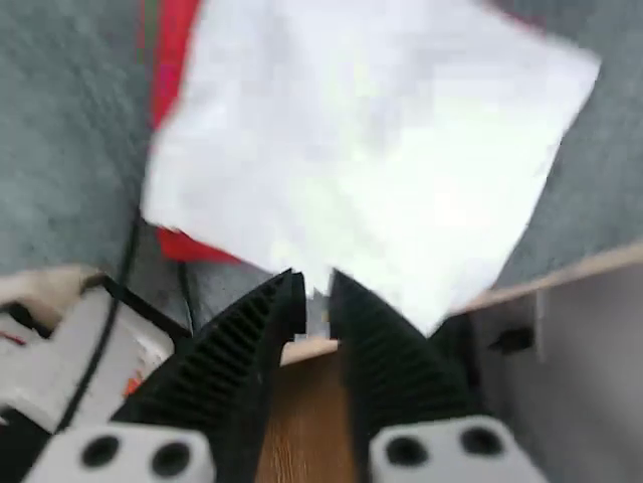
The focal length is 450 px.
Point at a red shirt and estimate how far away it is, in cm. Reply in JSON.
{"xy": [168, 40], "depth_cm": 20.6}
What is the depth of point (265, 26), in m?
0.209
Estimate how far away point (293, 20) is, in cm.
20.9
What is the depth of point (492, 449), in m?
0.074
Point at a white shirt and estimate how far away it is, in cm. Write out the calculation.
Position in the image: (372, 152)
Edges: (185, 61), (537, 202)
Apparent size = √((537 - 185)² + (202 - 61)²) = 379 px
Physical size ≈ 19.6 cm
Depth = focal length · physical size / apparent size = 450 · 19.6 / 379 = 23.3 cm
